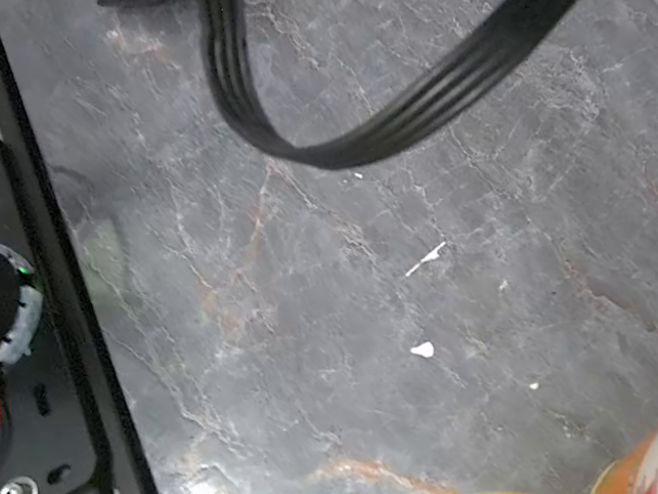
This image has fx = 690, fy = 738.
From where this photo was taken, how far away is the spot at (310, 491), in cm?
approx. 32.5 centimetres
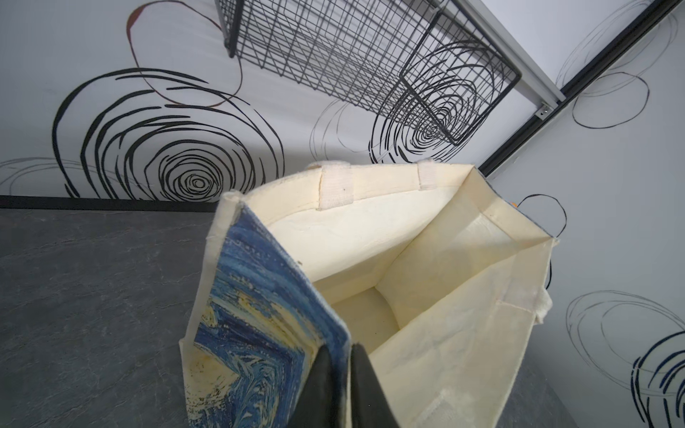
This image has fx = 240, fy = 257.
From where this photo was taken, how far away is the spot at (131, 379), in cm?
approx. 25.8 centimetres
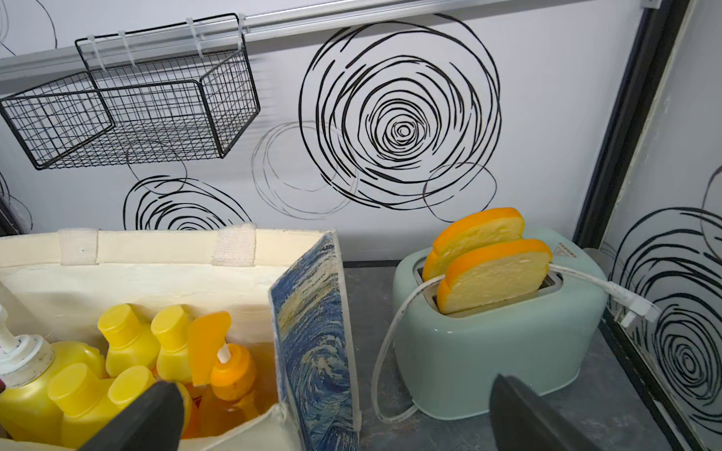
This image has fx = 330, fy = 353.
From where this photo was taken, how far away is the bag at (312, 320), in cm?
approx. 27.4 centimetres
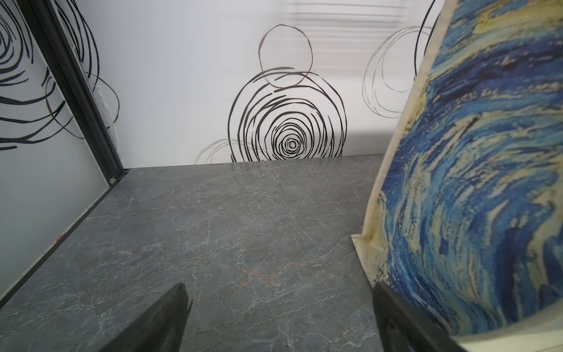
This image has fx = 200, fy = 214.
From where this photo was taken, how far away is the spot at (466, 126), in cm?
approx. 12.8 centimetres
